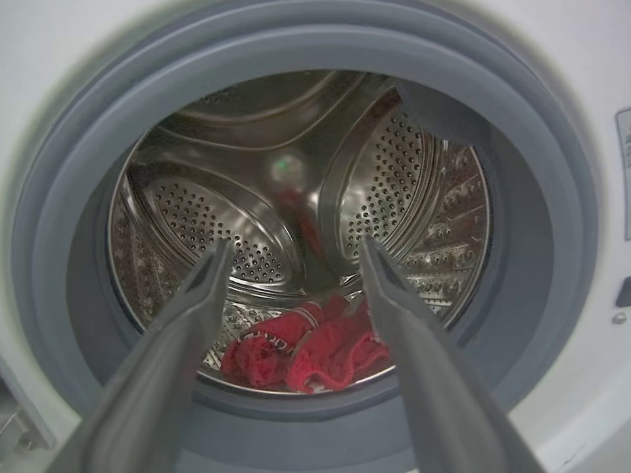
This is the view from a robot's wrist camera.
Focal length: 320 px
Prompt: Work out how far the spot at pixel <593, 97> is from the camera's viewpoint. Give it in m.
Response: 0.152 m.

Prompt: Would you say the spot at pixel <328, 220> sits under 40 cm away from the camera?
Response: Nope.

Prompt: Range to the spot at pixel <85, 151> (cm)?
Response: 13.7 cm.

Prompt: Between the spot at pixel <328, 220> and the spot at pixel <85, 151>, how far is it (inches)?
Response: 18.7 in.

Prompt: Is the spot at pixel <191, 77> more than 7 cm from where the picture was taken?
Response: Yep.

